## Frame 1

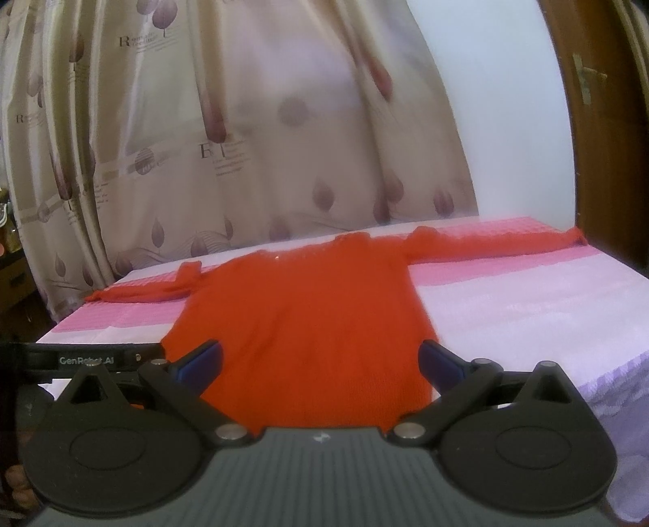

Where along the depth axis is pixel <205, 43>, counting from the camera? 577 mm
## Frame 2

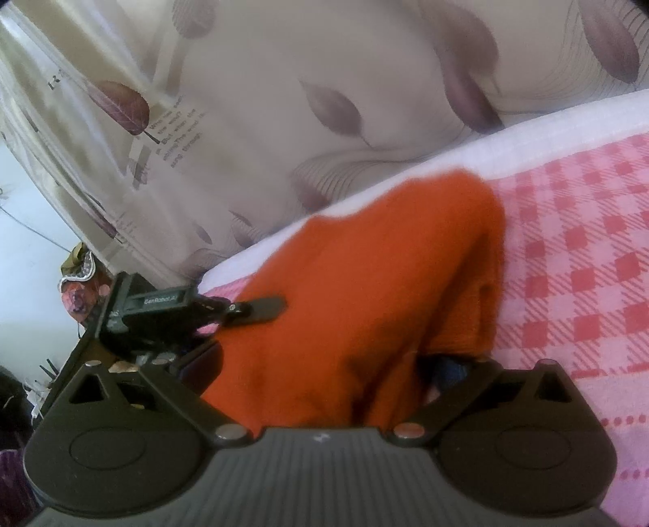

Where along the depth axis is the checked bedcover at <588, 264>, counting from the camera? 113 mm
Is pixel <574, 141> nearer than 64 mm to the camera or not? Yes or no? no
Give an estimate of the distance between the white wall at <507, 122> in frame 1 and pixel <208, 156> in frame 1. 850 mm
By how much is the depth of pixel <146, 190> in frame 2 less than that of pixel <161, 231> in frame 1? 201 mm
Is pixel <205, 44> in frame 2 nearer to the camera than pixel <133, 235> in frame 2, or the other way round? pixel <205, 44> in frame 2
